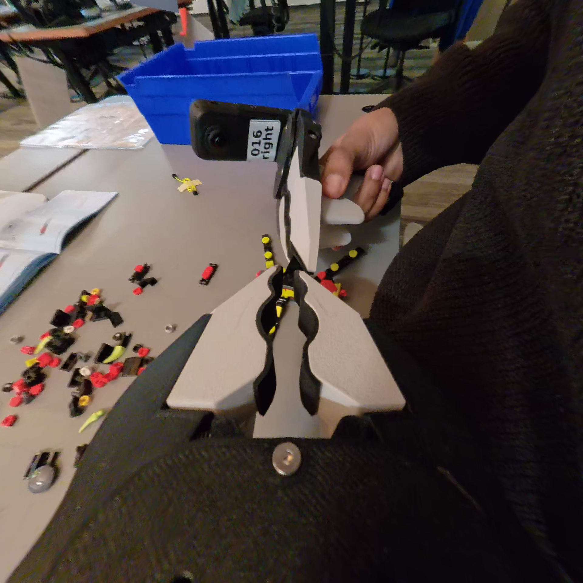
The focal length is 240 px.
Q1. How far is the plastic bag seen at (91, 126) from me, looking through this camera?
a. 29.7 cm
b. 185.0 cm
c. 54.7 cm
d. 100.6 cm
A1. c.

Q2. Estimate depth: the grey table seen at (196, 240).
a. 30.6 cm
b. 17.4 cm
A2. a.

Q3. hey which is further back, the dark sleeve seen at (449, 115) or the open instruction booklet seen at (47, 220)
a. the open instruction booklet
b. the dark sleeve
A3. a.

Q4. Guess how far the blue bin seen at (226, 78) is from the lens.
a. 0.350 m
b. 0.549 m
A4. a.

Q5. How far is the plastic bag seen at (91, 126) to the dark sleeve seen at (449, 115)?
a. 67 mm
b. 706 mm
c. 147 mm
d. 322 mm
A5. b.

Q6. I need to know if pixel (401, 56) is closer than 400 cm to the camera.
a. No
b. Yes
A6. b.

